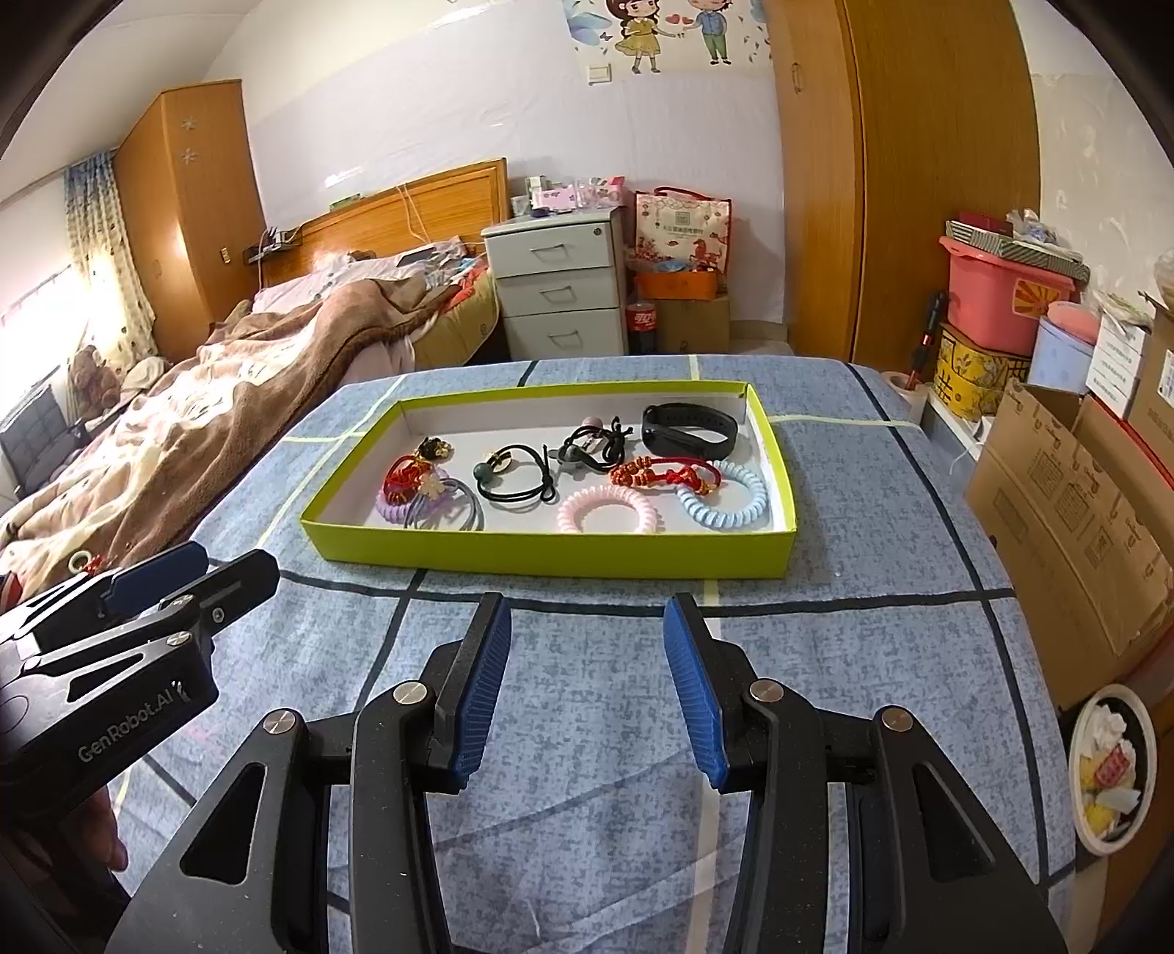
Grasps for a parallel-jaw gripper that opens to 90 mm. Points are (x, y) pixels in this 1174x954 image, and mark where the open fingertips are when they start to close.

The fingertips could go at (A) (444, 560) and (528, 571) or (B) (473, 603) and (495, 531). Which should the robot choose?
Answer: B

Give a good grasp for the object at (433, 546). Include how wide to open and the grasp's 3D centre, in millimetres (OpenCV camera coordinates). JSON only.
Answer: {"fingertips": [[528, 500], [597, 608]], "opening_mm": 88, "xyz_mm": [-13, 28, 230]}

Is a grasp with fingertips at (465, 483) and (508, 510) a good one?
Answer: No

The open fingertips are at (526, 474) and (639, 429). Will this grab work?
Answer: No

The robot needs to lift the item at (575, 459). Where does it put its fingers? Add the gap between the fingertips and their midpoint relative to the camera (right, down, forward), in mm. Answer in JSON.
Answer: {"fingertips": [[470, 506], [510, 488]], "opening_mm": 27, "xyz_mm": [-58, 2, 276]}

